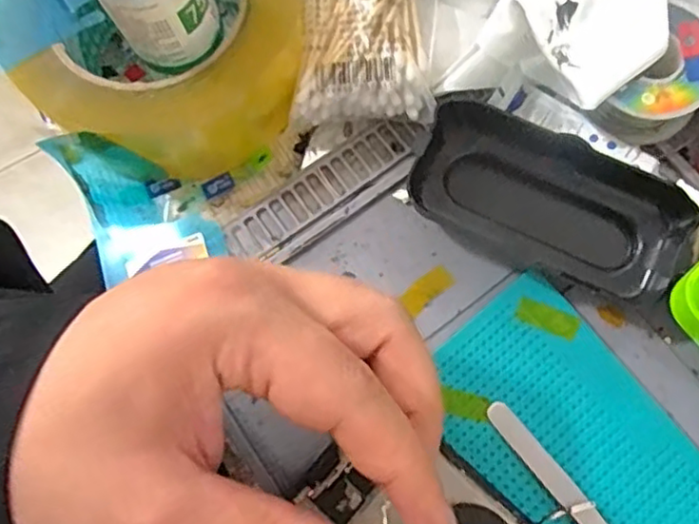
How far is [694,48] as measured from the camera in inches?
9.84

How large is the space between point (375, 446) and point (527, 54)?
18.6cm

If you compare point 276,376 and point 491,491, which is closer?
point 276,376

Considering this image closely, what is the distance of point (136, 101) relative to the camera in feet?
0.863

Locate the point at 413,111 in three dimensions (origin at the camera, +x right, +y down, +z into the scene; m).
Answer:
(0.029, -0.066, 0.286)

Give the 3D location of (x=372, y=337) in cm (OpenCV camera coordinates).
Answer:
(0.7, 2.1, 19.1)

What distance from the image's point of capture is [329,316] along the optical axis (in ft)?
0.622

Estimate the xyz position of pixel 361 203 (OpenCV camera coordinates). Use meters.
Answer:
(0.006, -0.026, 0.284)

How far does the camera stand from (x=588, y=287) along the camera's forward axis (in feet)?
0.879

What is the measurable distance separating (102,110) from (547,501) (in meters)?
0.228

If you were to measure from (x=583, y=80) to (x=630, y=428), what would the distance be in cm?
13.8

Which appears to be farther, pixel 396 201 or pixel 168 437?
pixel 396 201

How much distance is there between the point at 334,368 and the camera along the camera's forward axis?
0.167 meters

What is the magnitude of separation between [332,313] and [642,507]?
5.80 inches

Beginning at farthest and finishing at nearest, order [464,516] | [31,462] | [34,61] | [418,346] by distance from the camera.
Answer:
[34,61] → [464,516] → [418,346] → [31,462]

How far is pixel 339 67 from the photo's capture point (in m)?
0.276

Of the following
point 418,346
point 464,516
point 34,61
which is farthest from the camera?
point 34,61

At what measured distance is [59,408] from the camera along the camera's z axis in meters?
0.160

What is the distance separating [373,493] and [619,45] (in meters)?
0.199

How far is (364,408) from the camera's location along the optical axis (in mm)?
167

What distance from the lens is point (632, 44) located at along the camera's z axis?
0.252 m

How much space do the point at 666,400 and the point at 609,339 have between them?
3.2cm

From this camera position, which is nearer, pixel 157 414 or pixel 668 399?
pixel 157 414
